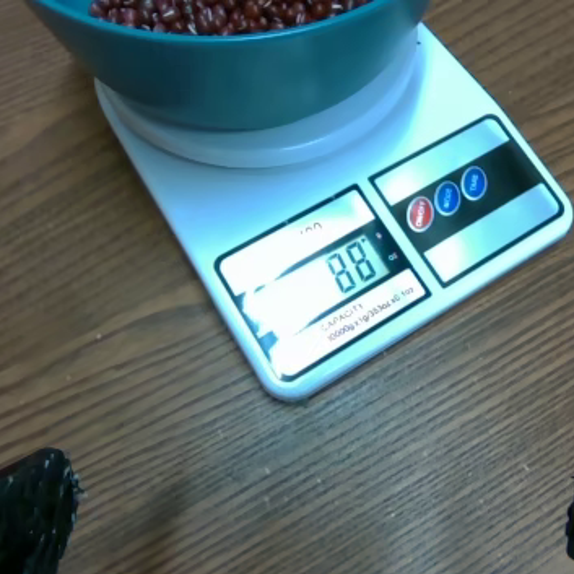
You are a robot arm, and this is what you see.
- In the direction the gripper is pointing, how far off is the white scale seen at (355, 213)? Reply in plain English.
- Something like 5.4 in.
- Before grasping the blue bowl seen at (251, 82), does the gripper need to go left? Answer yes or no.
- Yes
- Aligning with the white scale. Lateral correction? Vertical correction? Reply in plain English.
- Translate 0.4 in right and 0.3 in up.
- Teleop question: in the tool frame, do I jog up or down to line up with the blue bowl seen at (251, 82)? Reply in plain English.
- The gripper should go up.
